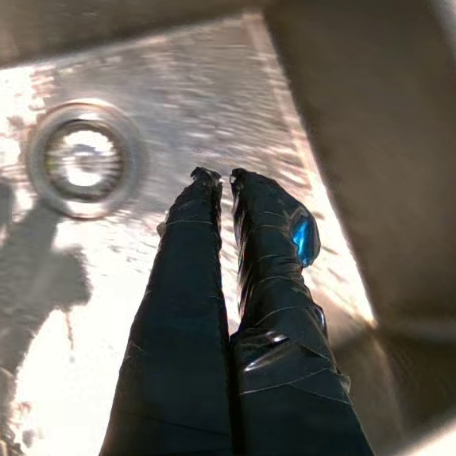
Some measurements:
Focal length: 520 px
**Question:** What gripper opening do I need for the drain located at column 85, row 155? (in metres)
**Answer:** My estimate is 0.110 metres.

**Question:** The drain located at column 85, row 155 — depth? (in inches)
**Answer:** Roughly 19.8 inches from the viewpoint.

